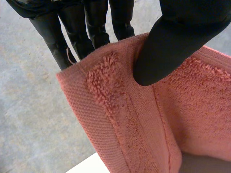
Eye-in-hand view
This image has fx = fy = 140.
In three-dimensional space, how far apart are the spot at (25, 98) and the spot at (36, 161)? Report lengths in inches. 10.4 inches
Depth of the spot at (219, 34) from the viewer? Report lengths in inches. 34.9 inches
What's the camera's distance to the spot at (75, 145)? Report lengths in inches. 24.9 inches
